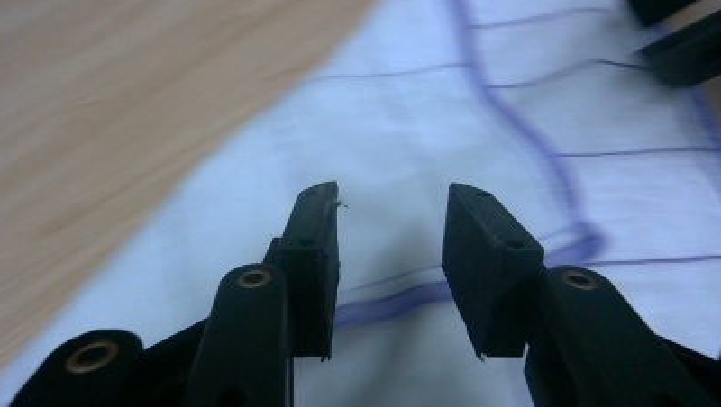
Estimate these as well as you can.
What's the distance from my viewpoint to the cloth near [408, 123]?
Around 17.1 cm.
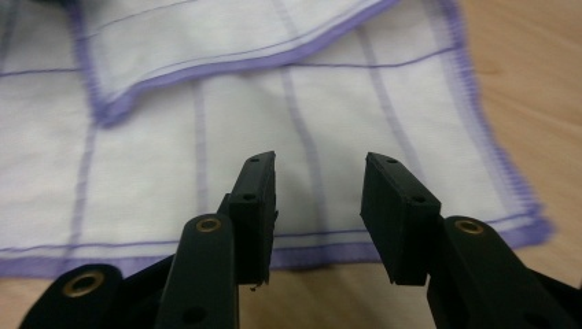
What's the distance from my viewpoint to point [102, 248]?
Around 10.9 cm.
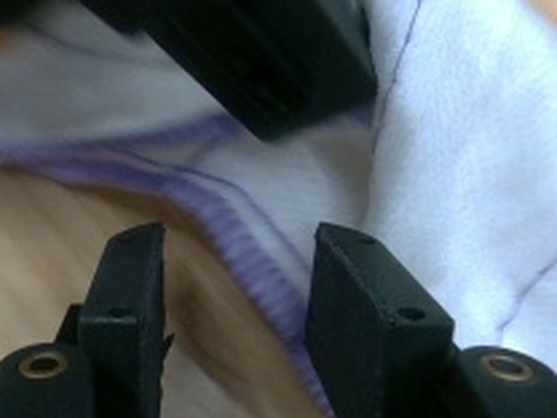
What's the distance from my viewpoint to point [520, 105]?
Around 10.7 cm.
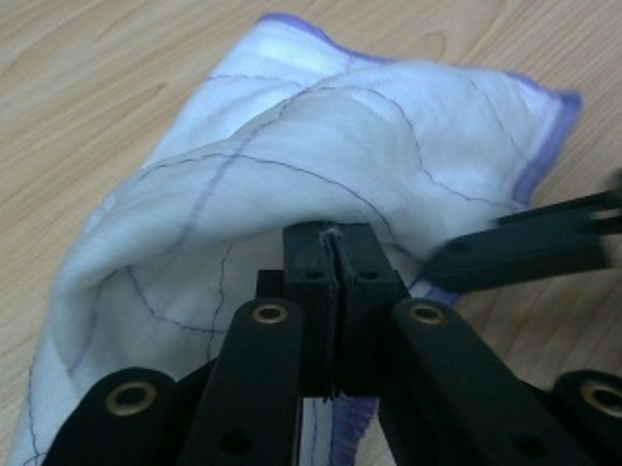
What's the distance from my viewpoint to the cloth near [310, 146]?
Around 8.2 cm.
